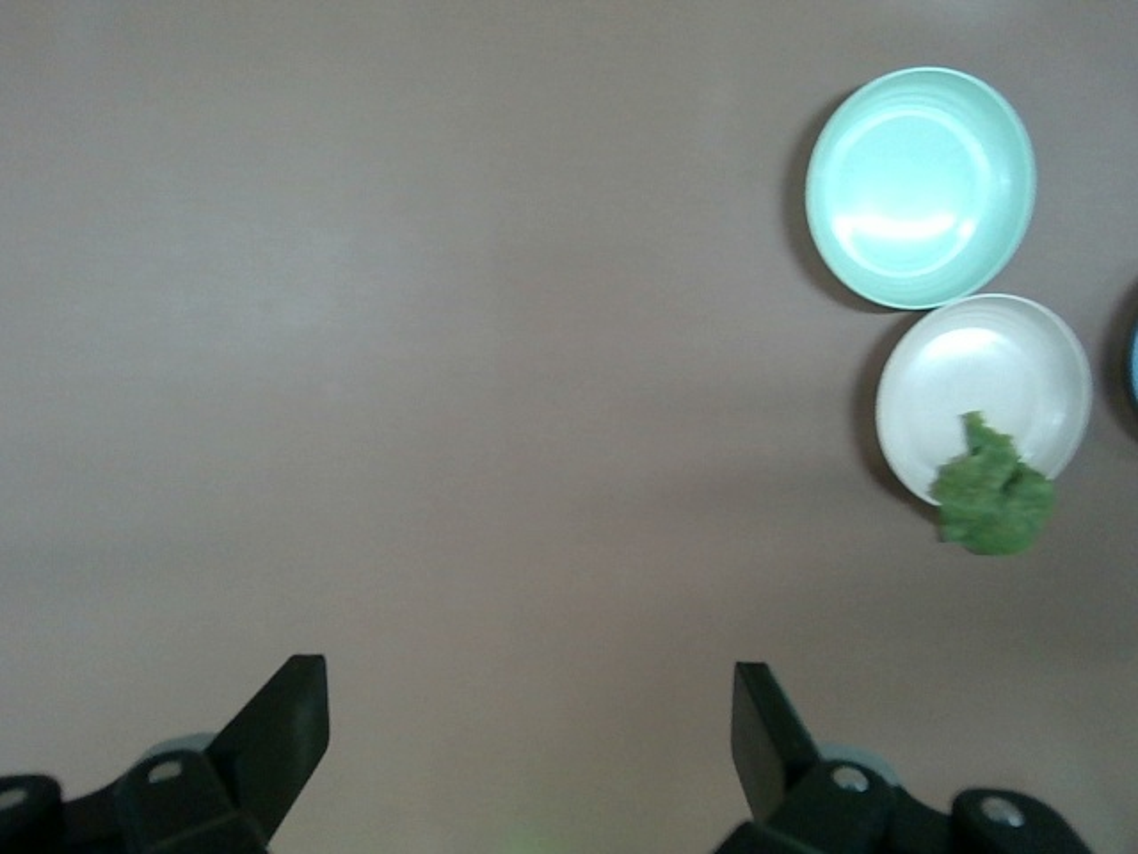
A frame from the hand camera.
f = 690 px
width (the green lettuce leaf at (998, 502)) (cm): 11.0
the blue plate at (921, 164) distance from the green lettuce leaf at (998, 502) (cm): 31.3
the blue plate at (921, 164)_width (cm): 19.7
